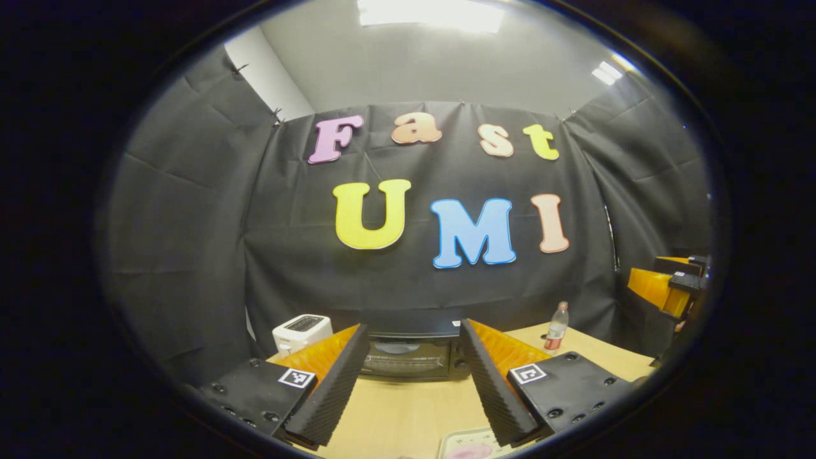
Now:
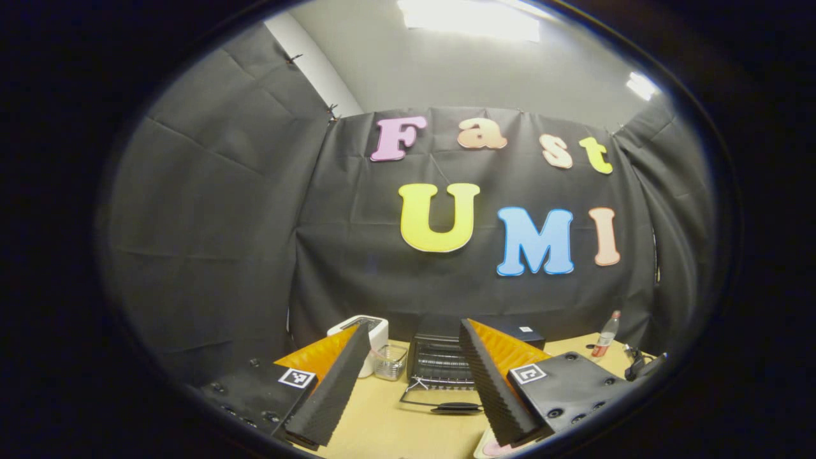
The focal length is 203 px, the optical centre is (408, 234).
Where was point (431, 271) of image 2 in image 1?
[367, 268]
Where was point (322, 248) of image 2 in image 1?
[268, 253]
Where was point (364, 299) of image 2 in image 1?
[309, 299]
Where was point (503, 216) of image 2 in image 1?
[437, 209]
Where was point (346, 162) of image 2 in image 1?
[286, 166]
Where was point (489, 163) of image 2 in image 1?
[423, 157]
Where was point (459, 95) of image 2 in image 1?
[408, 89]
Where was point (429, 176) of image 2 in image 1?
[363, 175]
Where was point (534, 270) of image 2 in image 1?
[472, 261]
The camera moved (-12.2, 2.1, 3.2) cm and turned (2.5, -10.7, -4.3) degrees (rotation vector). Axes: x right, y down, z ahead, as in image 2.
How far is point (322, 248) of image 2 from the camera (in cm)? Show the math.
Same point in image 1: (268, 253)
Lens distortion: too large to triangulate
Estimated depth ~ 88.6 cm
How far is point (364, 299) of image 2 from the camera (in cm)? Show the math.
Same point in image 1: (309, 299)
Lens distortion: too large to triangulate
Estimated depth ~ 82.7 cm
